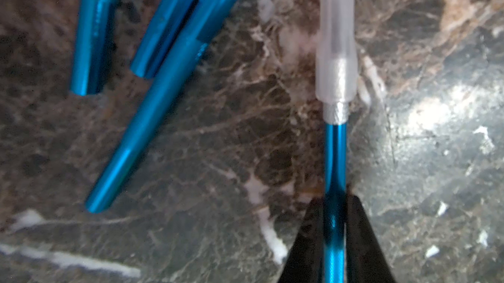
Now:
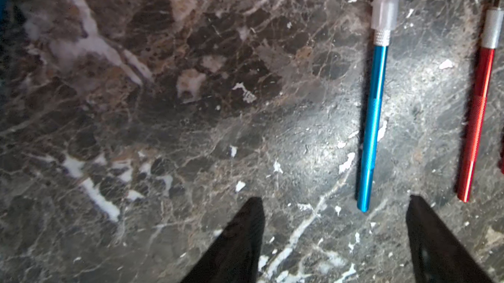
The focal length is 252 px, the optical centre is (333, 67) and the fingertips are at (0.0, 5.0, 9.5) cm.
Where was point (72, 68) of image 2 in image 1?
[296, 68]
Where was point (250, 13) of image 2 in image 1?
out of view
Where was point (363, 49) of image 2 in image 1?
out of view
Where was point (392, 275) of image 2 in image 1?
out of view
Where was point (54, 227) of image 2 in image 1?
[209, 255]
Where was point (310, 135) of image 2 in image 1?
out of view
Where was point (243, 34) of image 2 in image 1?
out of view
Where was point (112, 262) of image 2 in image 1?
out of view
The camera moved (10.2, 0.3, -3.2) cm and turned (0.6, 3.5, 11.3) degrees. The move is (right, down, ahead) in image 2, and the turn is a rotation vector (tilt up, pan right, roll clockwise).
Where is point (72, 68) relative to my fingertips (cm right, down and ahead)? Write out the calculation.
Match in image 1: (296, 68)
Lens distortion: small
Without the rotation = (296, 68) rotated by (-0.6, -3.5, -11.3) degrees = (281, 79)
Shift in x = 281 - 72 = 209 px
Pixels from centre = 281 - 333 = -52 px
Depth = (focal length × move right - pixels from centre × move ahead) / shift = (252 × 10.2 - (-52) × (-3.2)) / 209 = (2570.4 - 166.4) / 209 = 2404 / 209 = 11.5 cm
Right of the camera = (x - centre x) × depth / focal length = (72 - 333) × 11.5 / 252 = -11.9 cm
Down from the camera = (y - centre y) × depth / focal length = (68 - 67) × 11.5 / 252 = 0.0 cm
From the fingertips = (right, down, depth) - fingertips = (-11.9, 0.0, 11.5) - (0.0, 5.0, 9.5) = (-11.9, -5.0, 2.0) cm
Between the fingers? no
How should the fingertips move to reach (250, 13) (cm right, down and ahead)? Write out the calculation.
Match in image 1: out of view, so can't triangulate
Depth ≈ 12.3 cm
Right of the camera = (x - centre x) × depth / focal length = (250 - 333) × 12.3 / 252 = -4.1 cm
Down from the camera = (y - centre y) × depth / focal length = (13 - 67) × 12.3 / 252 = -2.6 cm
From the fingertips = (right, down, depth) - fingertips = (-4.1, -2.6, 12.3) - (0.0, 5.0, 9.5) = (-4.1, -7.6, 2.8) cm
Between the fingers? no
